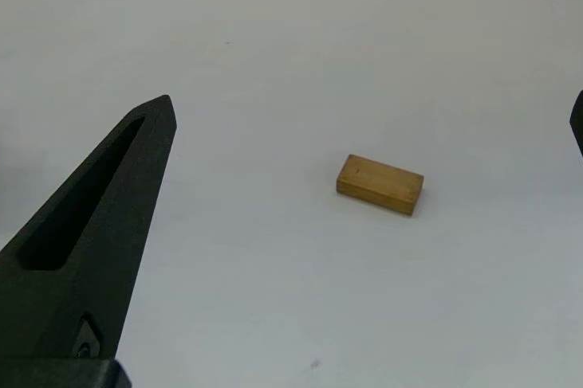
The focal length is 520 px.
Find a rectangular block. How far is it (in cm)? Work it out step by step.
Position in the image: (374, 182)
Edges: (341, 171), (418, 196)
Size in the image = sqrt((418 - 341)^2 + (196 - 171)^2) = 81 px
Real size: about 5.6 cm
Distance = focal length * real size / size in the image = 520 * 5.6 / 81 = 36.0 cm
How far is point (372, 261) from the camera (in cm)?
33.8
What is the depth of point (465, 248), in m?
0.346
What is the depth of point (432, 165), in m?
0.398
